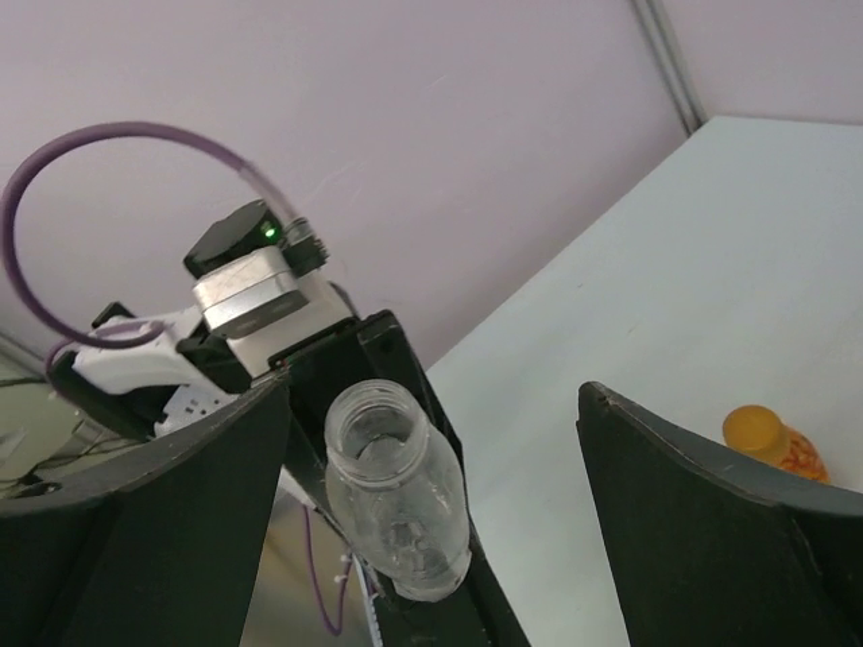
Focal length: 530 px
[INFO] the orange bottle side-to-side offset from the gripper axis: 22.8 cm to the right
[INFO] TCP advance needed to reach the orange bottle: 9.7 cm
